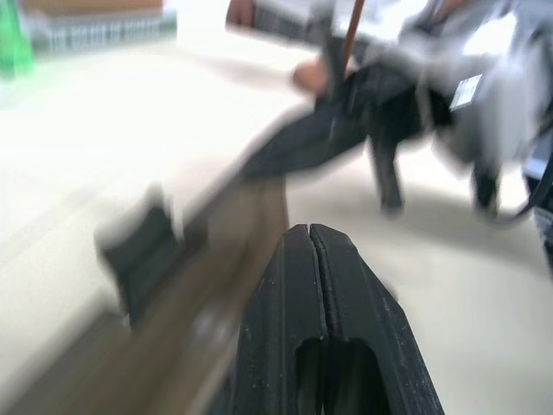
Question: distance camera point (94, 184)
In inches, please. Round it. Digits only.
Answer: 12

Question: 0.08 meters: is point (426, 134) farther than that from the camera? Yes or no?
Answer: Yes.

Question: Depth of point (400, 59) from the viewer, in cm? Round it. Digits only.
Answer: 17

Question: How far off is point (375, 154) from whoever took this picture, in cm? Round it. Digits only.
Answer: 18

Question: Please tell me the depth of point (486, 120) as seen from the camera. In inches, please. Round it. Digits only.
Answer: 5

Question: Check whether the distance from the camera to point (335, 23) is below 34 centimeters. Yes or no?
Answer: Yes.

